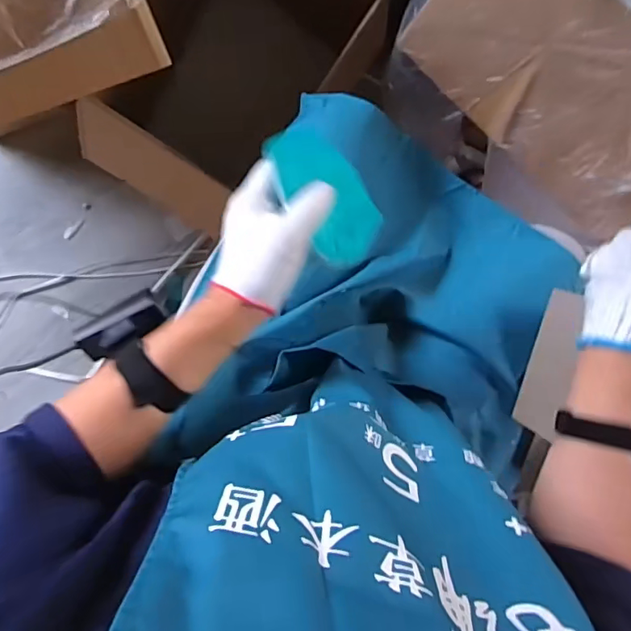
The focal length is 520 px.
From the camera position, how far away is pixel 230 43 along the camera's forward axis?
0.948 metres

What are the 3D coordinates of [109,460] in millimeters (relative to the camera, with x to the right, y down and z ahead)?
(-145, 102, 364)

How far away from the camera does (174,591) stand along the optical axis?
22.1 cm

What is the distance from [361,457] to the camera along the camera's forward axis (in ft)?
1.140

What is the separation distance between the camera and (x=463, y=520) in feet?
1.113

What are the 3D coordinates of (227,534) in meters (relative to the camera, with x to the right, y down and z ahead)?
(-0.042, 0.105, 0.249)

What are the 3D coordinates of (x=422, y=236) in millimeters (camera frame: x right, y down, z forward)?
(127, -94, 617)

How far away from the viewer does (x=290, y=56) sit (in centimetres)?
98.8

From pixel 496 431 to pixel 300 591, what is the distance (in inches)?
16.36

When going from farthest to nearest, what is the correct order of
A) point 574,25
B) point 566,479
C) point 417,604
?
point 574,25
point 566,479
point 417,604

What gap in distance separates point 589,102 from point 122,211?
2.760 feet

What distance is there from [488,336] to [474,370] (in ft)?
0.139

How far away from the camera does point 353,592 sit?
0.240m

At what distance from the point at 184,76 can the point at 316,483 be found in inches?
34.65

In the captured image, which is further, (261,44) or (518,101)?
(261,44)

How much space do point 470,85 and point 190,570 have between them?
63.2 cm

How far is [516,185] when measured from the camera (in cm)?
70.9

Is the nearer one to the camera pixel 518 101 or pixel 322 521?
pixel 322 521

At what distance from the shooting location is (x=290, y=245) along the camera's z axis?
1.267ft

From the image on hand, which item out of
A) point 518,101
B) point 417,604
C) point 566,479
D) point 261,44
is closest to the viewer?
point 417,604

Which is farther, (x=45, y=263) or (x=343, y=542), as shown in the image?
(x=45, y=263)

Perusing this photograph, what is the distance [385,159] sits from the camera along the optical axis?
598 millimetres

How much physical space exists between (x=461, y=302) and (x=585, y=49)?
301 mm
